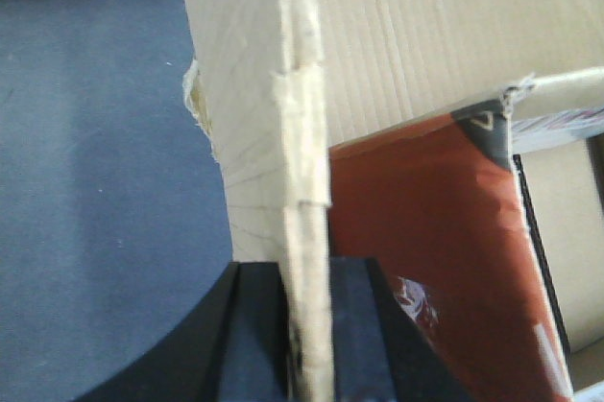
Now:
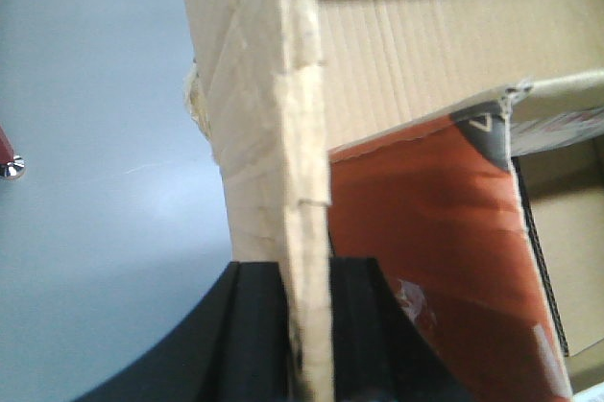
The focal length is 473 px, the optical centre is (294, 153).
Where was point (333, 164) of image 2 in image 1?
[334, 162]
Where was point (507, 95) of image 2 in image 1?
[509, 93]
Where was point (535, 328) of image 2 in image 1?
[536, 328]
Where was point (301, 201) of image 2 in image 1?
[300, 203]
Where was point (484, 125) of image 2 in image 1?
[486, 123]
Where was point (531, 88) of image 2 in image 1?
[533, 86]
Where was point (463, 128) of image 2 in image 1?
[464, 126]
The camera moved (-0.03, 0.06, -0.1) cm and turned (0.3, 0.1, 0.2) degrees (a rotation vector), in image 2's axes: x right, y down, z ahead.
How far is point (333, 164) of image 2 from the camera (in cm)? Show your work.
Same point in image 1: (334, 162)
Lens distortion: small
Without the rotation = (334, 162) rotated by (-0.3, -0.1, -0.2) degrees = (333, 164)
Disparity in x = 333 − 333 = 0 px, too small to triangulate
Estimated depth ≈ 24.7 cm
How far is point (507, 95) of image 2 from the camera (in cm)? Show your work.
Same point in image 1: (509, 93)
Lens distortion: small
Without the rotation = (509, 93) rotated by (-0.3, -0.1, -0.2) degrees = (508, 95)
Disparity in x = 508 − 507 = 1 px, too small to triangulate
Estimated depth ≈ 13.3 cm
